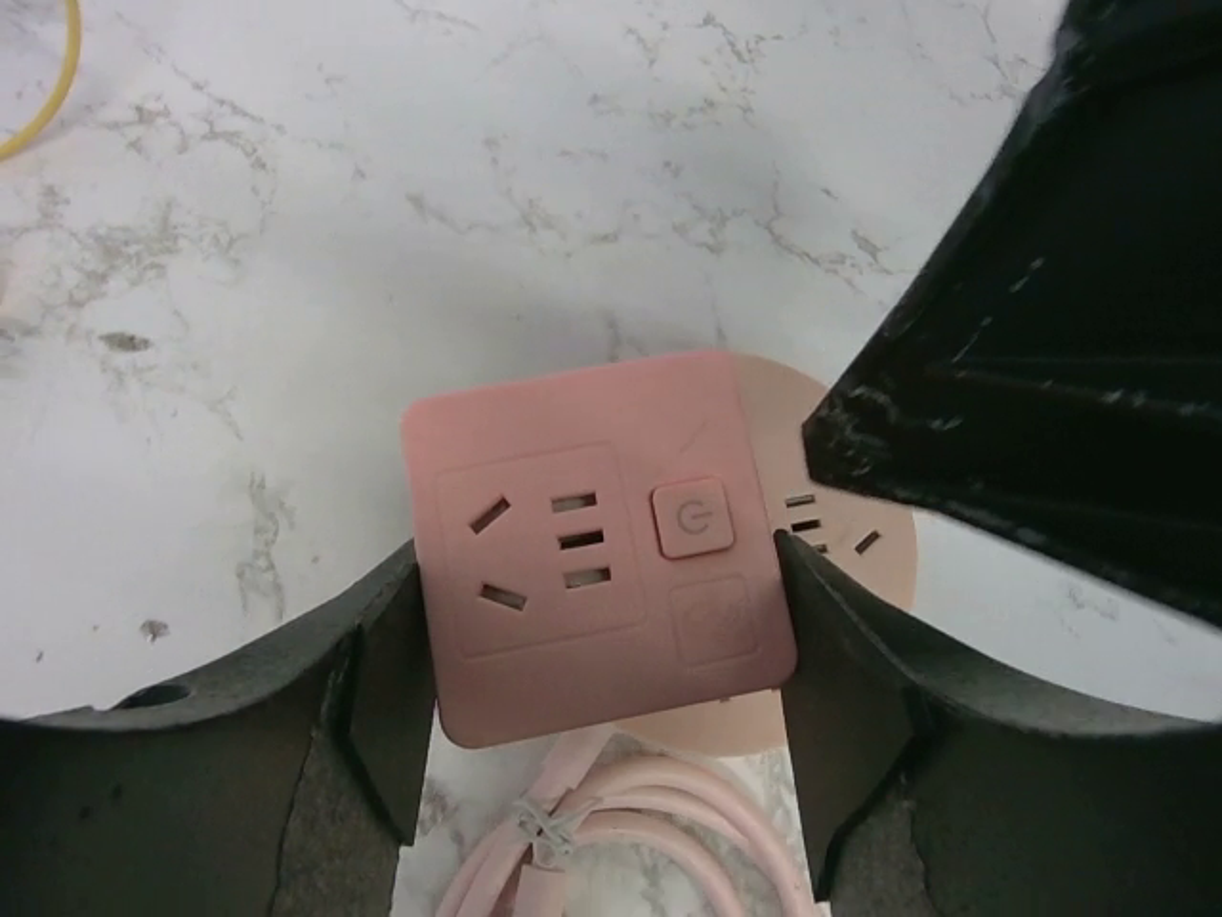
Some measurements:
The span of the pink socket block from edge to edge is six centimetres.
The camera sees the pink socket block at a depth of twelve centimetres.
